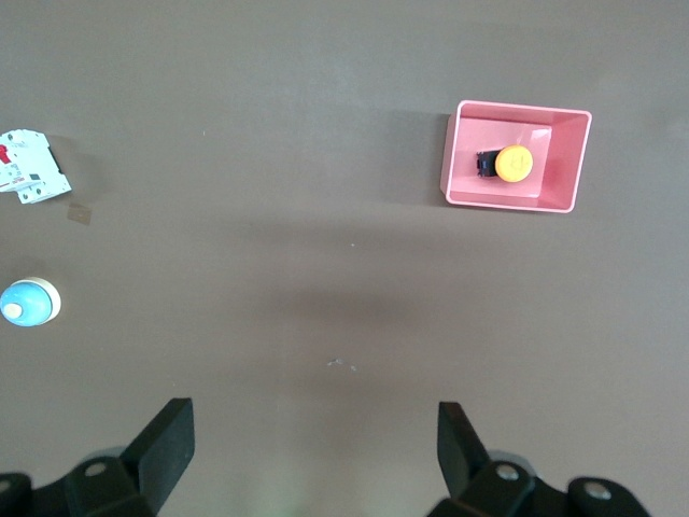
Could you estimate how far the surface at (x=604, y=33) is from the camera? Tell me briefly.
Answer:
Somewhere near 0.484 m.
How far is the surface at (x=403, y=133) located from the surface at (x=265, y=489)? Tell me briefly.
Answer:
Somewhere around 0.561 m.
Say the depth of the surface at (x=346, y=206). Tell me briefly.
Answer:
About 0.532 m from the camera.
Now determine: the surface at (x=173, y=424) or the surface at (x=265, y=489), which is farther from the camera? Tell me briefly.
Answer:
The surface at (x=265, y=489), by depth.
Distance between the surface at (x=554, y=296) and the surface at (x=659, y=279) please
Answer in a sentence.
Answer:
It comes to 0.142 m.
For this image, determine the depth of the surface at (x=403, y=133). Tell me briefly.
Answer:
Approximately 0.511 m.
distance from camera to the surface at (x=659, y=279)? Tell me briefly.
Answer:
Looks like 0.557 m.
